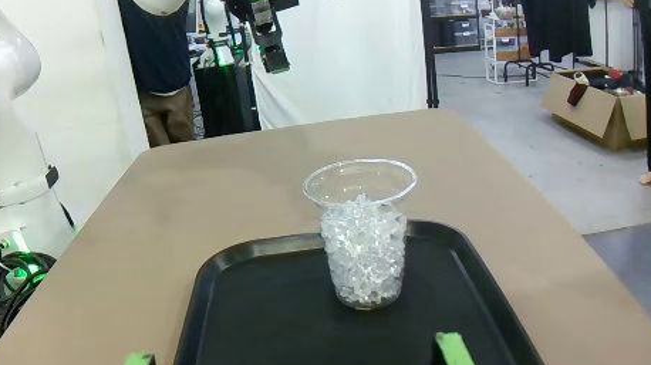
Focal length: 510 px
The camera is 28 centimetres above the tabletop.
